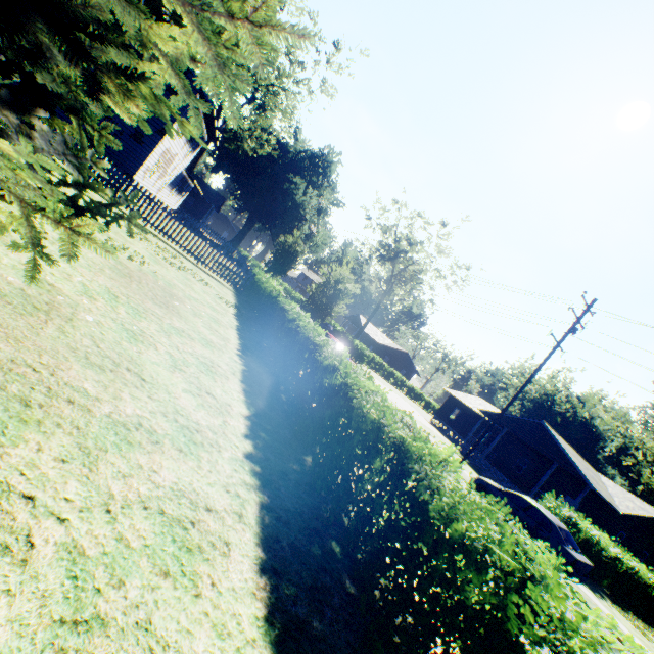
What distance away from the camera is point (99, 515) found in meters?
2.52

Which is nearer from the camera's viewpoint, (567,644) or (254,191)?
(567,644)

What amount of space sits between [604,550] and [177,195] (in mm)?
43465

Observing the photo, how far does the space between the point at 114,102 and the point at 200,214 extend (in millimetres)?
47477

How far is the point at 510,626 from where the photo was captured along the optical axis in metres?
2.39

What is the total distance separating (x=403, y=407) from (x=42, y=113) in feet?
104

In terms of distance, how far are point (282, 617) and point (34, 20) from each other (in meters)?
5.17

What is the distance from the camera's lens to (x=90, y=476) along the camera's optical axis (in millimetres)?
2742

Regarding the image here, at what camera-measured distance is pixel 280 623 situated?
2777 mm

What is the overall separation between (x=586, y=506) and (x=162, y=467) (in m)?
34.8

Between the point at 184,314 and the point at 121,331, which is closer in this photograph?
the point at 121,331

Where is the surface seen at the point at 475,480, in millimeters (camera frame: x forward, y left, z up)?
(15445, -7023, -7264)

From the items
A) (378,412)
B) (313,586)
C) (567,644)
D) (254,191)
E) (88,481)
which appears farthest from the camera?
(254,191)

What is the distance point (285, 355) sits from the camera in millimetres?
8961

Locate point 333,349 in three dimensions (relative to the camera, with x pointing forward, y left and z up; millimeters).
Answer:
(7926, -161, -557)

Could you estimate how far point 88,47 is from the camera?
2.86 m

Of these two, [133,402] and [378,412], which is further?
[378,412]

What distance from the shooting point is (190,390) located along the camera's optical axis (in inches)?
206

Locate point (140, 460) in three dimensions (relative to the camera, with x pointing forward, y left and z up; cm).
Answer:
(327, 186, -133)

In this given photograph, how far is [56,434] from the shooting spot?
287cm

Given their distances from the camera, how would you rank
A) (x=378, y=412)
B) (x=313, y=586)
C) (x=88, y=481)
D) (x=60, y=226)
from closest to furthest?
(x=88, y=481), (x=60, y=226), (x=313, y=586), (x=378, y=412)

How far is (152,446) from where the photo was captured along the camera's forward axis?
3564mm

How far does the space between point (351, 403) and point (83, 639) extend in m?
4.06
